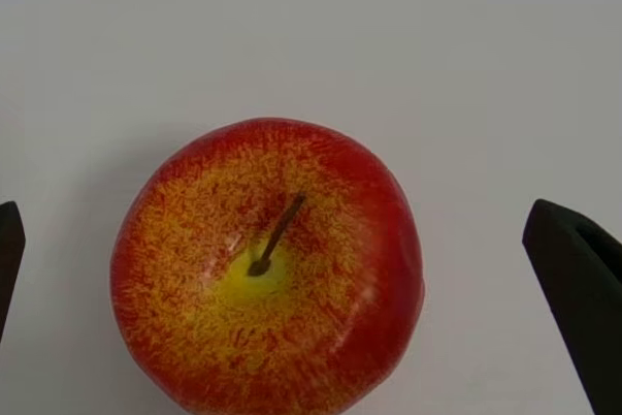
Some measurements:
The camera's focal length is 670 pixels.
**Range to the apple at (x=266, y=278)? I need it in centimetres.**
15.3 centimetres, roughly.

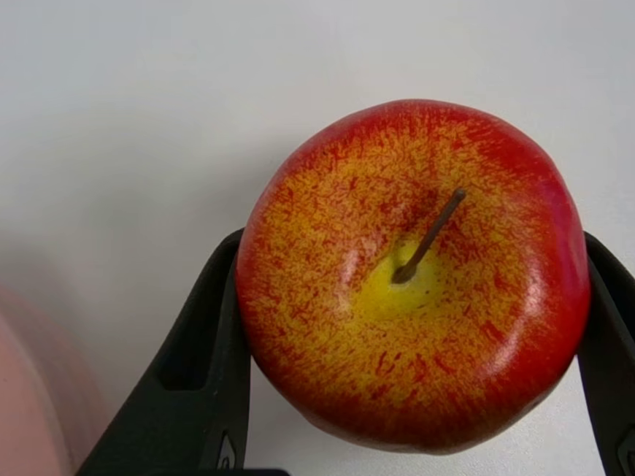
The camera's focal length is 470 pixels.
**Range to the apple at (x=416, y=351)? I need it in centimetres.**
8.1 centimetres, roughly.

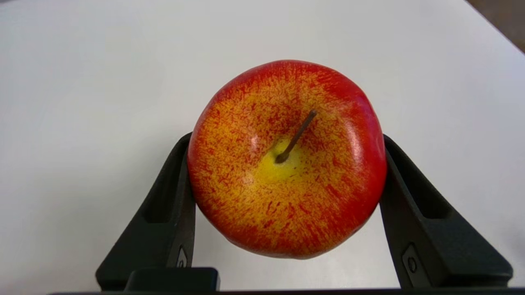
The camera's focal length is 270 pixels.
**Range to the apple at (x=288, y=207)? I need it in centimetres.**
8.3 centimetres, roughly.

